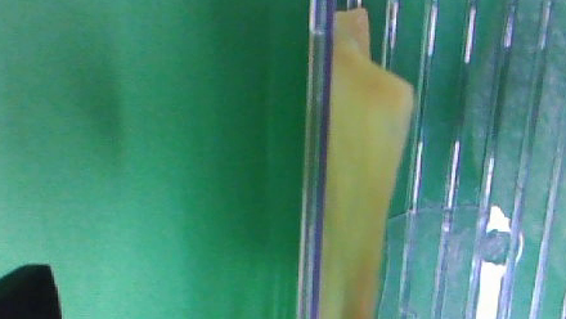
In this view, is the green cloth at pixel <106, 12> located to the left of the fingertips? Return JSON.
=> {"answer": true}
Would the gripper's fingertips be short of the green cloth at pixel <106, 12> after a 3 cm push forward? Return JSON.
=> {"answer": true}
